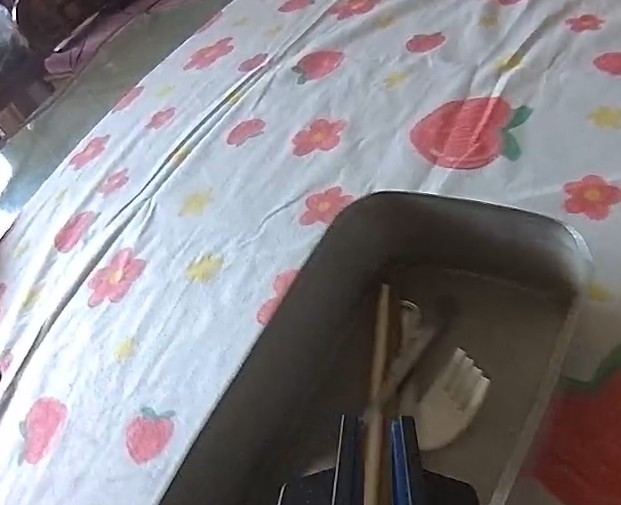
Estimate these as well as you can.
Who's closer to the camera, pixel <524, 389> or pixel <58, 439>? Pixel <524, 389>.
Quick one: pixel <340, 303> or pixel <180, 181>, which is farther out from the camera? Pixel <180, 181>.
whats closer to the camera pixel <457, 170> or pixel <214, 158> Pixel <457, 170>.
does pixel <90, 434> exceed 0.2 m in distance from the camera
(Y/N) Y.
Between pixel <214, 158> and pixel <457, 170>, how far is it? ~0.212 m.
